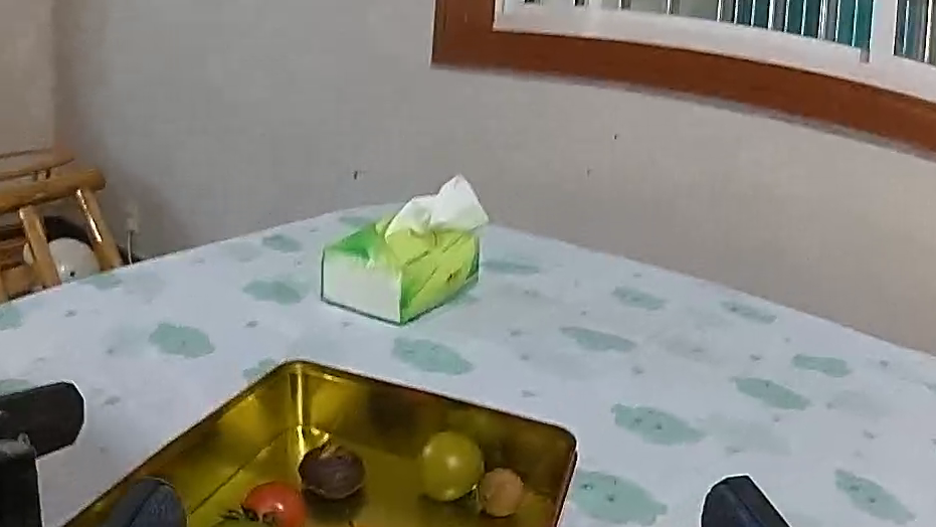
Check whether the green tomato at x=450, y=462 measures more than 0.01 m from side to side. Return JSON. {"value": true}
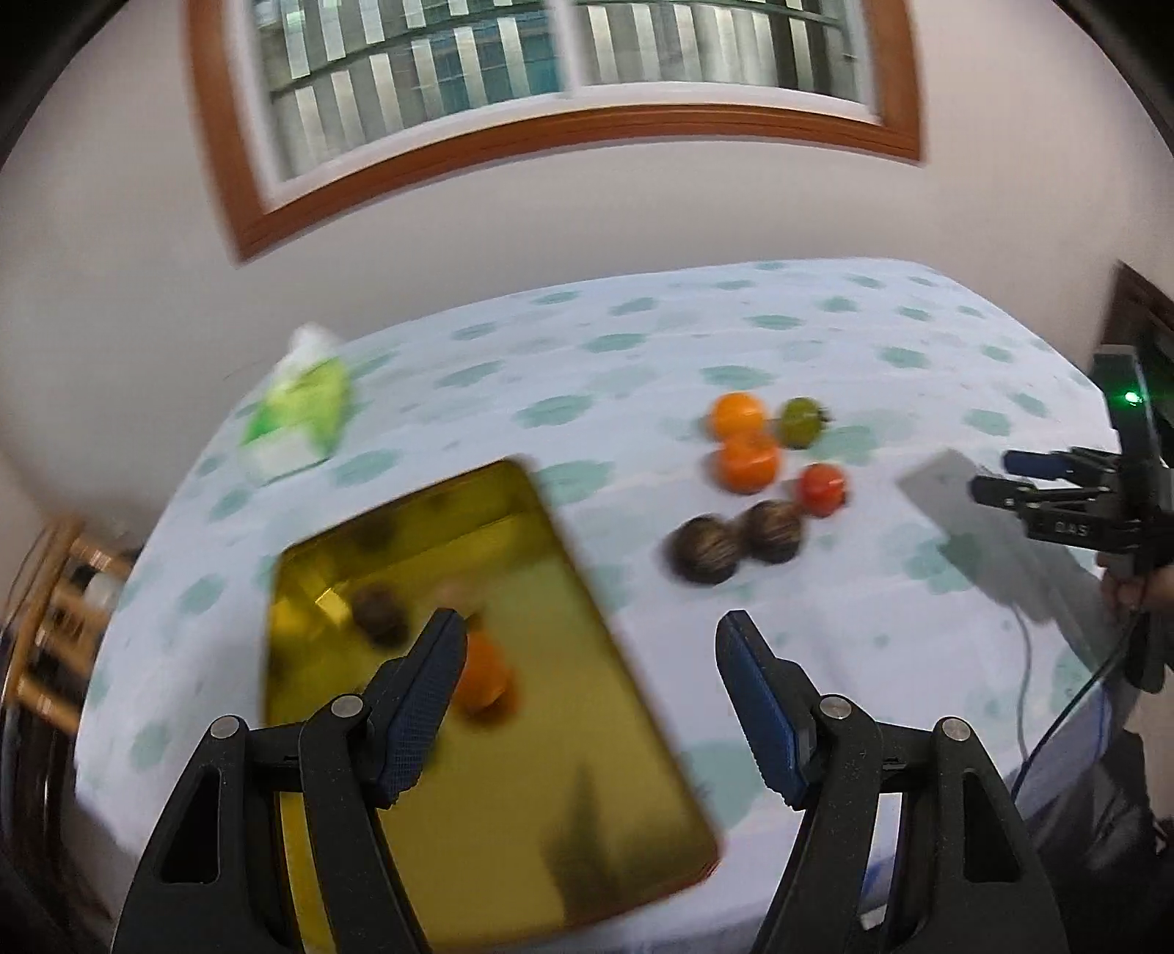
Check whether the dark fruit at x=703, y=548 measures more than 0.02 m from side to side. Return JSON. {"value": true}
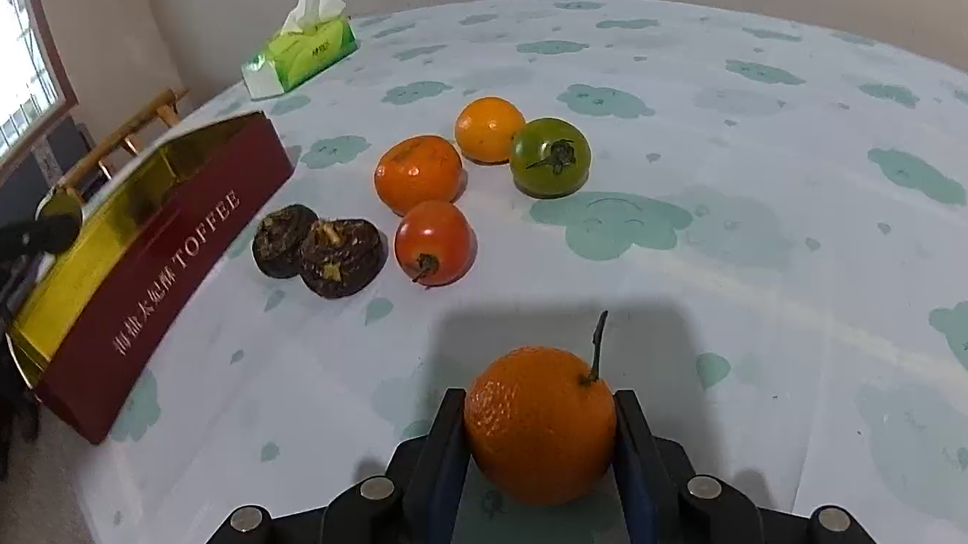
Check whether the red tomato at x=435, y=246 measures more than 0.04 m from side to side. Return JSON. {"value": false}
